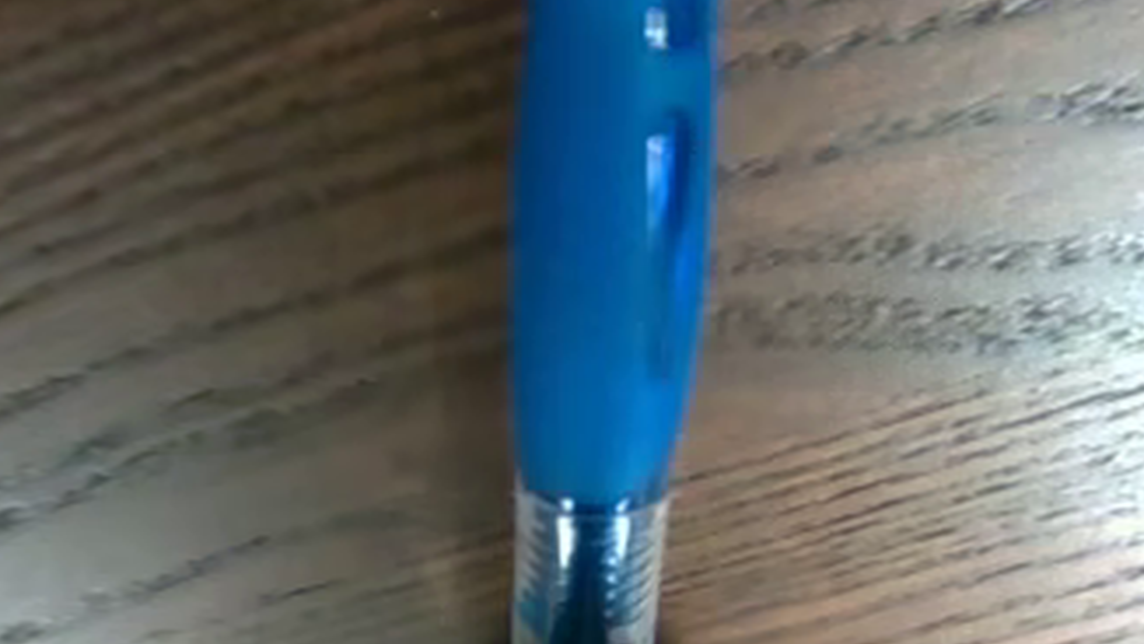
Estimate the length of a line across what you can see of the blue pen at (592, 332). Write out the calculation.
Real size ~ 1.2 cm
Endpoints: (515, 329), (696, 337)
Size in the image = sqrt((696 - 515)**2 + (337 - 329)**2) = 181 px
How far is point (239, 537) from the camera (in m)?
0.089
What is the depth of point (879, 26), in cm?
7.0
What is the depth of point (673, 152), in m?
0.067
